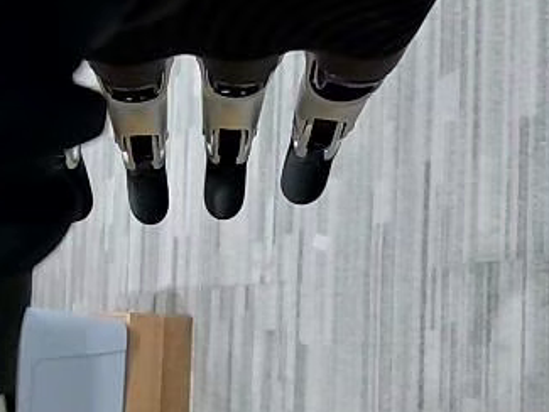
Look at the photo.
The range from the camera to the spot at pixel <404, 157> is 70.9 cm.
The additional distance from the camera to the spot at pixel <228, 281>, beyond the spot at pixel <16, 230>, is 87.9 cm.
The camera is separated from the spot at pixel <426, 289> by 66.2 cm.
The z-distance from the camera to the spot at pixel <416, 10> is 9.2 cm.
